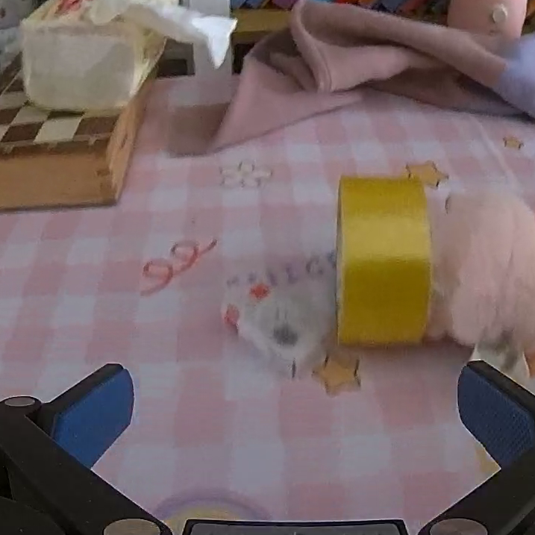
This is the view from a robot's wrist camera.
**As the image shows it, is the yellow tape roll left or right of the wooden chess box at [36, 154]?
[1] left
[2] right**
2

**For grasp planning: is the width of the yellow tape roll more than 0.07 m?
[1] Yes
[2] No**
2

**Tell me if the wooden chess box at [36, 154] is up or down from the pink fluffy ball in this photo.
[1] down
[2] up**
2

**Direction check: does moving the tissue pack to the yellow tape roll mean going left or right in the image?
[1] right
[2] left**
1

